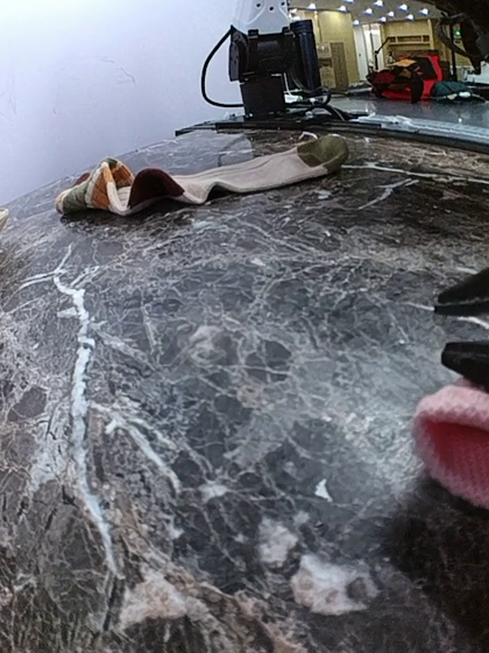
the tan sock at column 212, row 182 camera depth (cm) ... 26
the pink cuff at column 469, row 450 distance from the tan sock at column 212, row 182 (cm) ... 24
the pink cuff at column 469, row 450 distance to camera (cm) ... 7
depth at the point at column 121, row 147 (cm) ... 64
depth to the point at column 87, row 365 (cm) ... 14
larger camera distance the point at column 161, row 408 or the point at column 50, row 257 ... point at column 50, row 257
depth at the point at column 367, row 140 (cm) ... 36
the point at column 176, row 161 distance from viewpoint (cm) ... 42
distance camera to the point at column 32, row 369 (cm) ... 14
